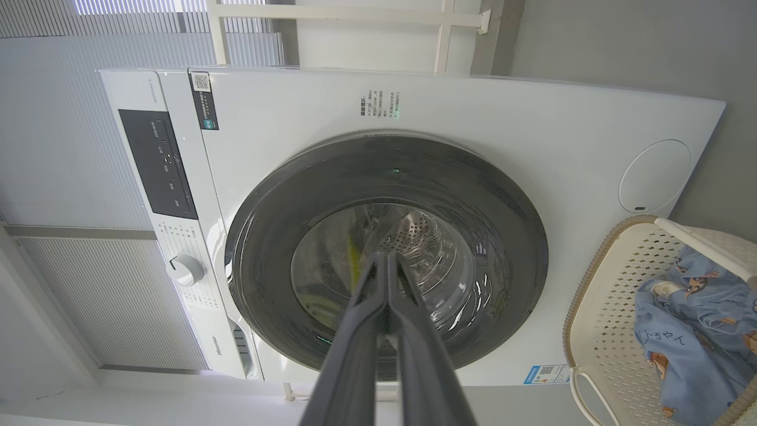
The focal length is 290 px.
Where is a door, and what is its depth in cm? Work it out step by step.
Pixel: (508, 248)
Endpoints: (226, 252), (547, 248)
Size in pixels = sqrt((547 - 226)^2 + (252 - 248)^2) = 321 px
Physical size ≈ 41.9 cm
Distance = focal length * physical size / size in pixels = 290 * 41.9 / 321 = 37.9 cm
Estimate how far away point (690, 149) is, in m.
0.369
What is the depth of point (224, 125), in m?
0.341
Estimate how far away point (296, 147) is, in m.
0.358
